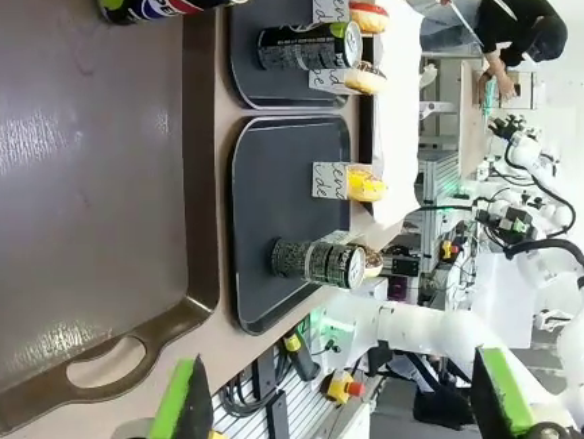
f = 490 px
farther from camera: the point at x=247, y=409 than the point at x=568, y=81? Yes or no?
No
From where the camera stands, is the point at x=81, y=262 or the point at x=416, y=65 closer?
The point at x=81, y=262 and the point at x=416, y=65 differ in depth, and the closer of them is the point at x=81, y=262.
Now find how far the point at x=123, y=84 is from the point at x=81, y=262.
The segment joining the point at x=81, y=262 and the point at x=123, y=84 has a length of 14.6 cm.
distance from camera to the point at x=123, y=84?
In camera coordinates, the point at x=123, y=84 has a depth of 37.4 cm.
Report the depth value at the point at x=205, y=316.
The camera is separated from the point at x=205, y=316 by 47.2 cm.
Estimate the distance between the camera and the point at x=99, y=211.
Seen from the camera, the point at x=99, y=211 lies at a depth of 36.8 cm.
